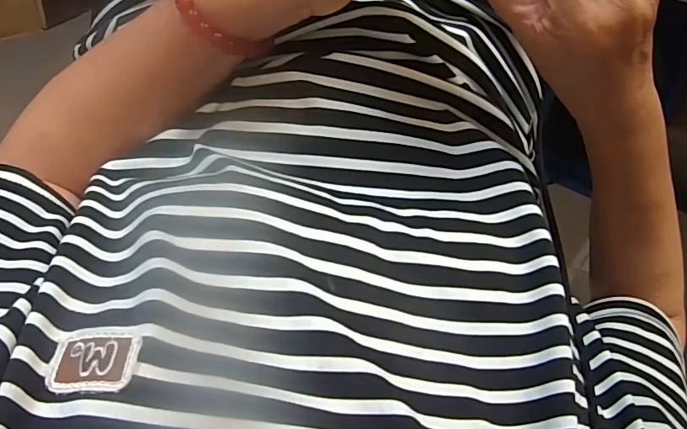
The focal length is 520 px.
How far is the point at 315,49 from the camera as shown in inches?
10.87

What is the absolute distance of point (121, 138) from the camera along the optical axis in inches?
9.98

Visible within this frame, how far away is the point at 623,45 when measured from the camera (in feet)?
0.661

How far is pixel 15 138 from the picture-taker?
25.5 cm

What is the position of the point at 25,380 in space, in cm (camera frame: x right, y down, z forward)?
(-10.1, 5.6, 14.0)

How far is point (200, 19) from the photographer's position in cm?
21.9

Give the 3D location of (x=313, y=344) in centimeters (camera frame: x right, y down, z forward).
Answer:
(-1.0, 4.8, 18.8)

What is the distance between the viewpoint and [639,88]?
9.28 inches

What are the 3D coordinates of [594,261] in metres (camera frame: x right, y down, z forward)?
(0.186, 0.033, 0.346)

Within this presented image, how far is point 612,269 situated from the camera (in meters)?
0.317

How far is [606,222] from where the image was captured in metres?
0.306

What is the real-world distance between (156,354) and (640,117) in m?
0.264

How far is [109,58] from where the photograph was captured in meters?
0.236
